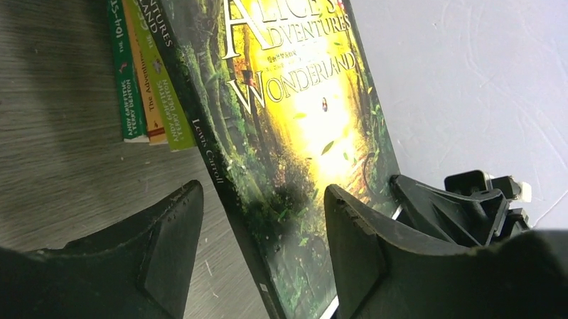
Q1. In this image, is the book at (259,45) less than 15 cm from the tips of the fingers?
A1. Yes.

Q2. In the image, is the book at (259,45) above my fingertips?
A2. Yes.

